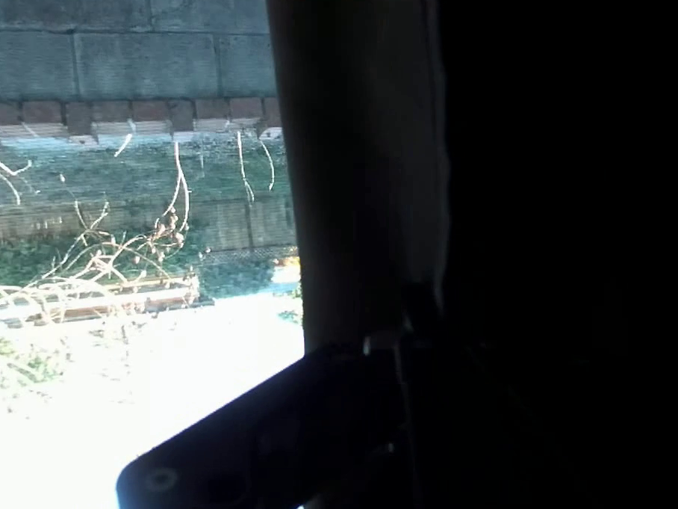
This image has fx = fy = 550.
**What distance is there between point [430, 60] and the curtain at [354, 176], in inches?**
Approximately 1.9 inches.

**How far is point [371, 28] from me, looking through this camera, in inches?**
The depth is 7.9 inches.

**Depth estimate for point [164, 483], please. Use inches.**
About 3.3 inches.

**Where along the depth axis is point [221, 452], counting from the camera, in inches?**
About 3.6 inches from the camera.

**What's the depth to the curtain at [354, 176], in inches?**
It's 8.0 inches away.

